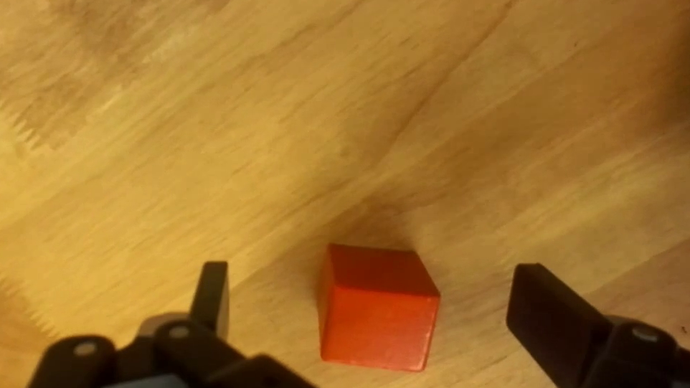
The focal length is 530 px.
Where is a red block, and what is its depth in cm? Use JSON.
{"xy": [379, 292], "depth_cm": 15.8}
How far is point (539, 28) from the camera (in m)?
0.16
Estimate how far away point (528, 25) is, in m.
0.16
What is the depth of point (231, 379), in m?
0.09
